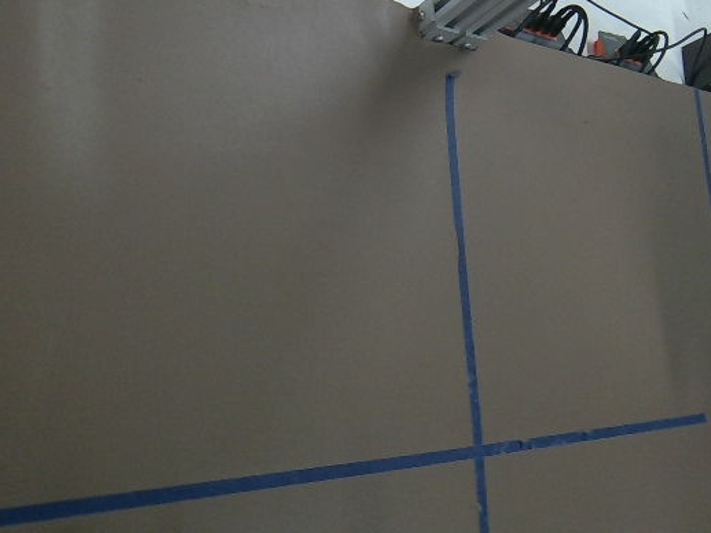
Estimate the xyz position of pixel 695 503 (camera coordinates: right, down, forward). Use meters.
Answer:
(0.357, 0.250, 0.673)

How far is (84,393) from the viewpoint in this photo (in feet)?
1.316

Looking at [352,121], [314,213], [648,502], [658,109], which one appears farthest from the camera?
[658,109]

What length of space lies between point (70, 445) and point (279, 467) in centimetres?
13.9

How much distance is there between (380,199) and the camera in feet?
1.770

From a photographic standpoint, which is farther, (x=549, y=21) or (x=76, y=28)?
(x=549, y=21)

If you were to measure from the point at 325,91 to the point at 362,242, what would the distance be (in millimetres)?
130

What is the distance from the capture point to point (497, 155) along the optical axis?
24.32 inches

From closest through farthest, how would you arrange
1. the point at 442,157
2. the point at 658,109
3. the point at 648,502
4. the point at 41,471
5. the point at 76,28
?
the point at 41,471, the point at 76,28, the point at 442,157, the point at 648,502, the point at 658,109

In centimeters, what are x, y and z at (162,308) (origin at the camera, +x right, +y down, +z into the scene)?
(-13.0, 2.8, 43.4)

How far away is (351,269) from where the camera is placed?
513 millimetres

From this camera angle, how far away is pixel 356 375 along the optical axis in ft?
1.637

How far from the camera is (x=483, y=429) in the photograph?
0.551 meters

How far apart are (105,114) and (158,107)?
3.8cm

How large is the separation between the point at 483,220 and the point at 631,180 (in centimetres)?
23.4

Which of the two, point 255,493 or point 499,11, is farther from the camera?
point 499,11

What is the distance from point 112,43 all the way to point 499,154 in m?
0.359

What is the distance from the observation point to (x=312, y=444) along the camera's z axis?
471mm

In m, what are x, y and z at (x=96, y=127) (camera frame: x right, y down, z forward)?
(-0.175, -0.095, 0.433)

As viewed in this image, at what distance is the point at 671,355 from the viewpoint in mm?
697

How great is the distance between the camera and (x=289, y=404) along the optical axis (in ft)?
1.533

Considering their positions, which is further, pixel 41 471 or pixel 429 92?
pixel 429 92

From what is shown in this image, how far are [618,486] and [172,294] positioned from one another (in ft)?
1.517
